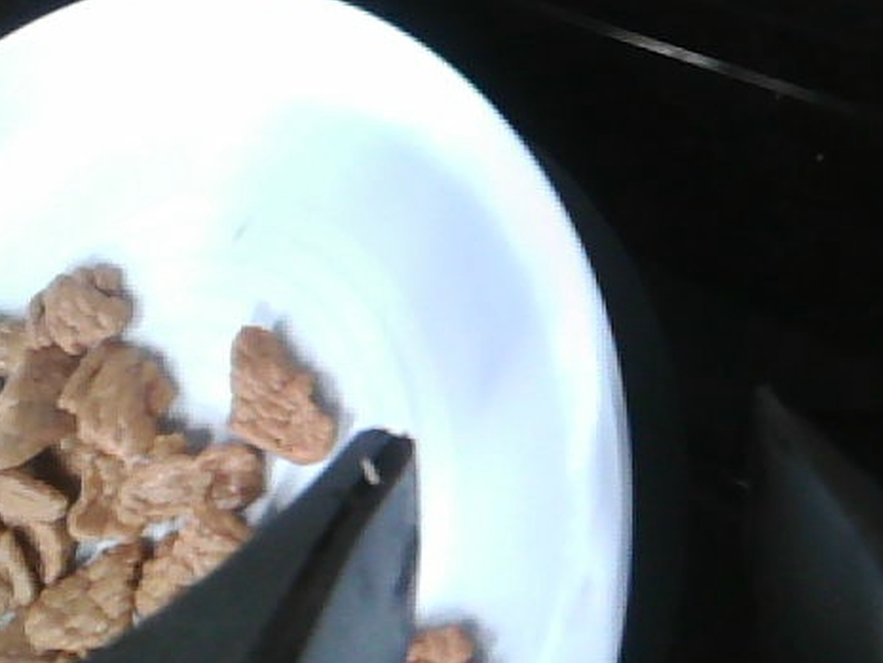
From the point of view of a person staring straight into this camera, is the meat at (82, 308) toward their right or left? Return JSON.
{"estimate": "right"}

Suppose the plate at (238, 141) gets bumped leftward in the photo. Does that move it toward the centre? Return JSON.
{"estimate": "no"}

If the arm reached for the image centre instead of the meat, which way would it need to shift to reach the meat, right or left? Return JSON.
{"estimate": "left"}

